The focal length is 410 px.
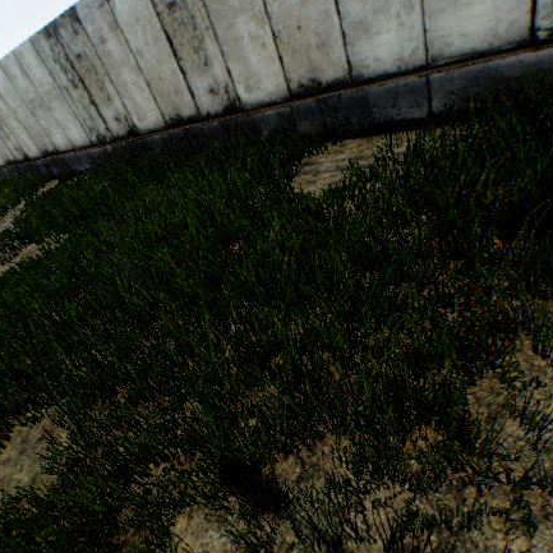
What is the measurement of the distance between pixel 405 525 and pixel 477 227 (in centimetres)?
297

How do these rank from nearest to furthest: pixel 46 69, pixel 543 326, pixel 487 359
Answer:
pixel 543 326 < pixel 487 359 < pixel 46 69

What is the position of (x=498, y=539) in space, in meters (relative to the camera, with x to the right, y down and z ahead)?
(1.28, 1.54, 2.39)

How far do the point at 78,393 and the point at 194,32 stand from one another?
282 inches

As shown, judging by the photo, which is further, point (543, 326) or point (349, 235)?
point (349, 235)

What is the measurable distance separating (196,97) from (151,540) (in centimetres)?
867

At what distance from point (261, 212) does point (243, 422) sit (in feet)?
12.2

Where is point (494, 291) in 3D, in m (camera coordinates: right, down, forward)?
(1.85, 0.16, 3.76)

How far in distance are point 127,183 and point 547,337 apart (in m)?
9.28

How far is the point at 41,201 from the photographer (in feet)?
39.1

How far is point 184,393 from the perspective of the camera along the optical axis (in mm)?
3799

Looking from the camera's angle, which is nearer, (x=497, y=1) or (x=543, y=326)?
(x=543, y=326)

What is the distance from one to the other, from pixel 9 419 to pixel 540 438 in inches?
217

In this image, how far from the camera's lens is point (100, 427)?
382 centimetres

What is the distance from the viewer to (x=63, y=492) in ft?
11.1

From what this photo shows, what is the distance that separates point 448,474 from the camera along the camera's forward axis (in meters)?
2.76

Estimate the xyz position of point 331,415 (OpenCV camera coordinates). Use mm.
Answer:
(429, 1133, 3254)

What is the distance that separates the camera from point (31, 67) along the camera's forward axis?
11576mm

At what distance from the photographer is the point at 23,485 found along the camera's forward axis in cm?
375

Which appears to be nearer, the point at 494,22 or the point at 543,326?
the point at 543,326

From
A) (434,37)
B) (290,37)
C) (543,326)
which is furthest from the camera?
(290,37)

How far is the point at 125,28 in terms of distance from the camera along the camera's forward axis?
899cm

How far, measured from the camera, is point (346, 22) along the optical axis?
6776 mm
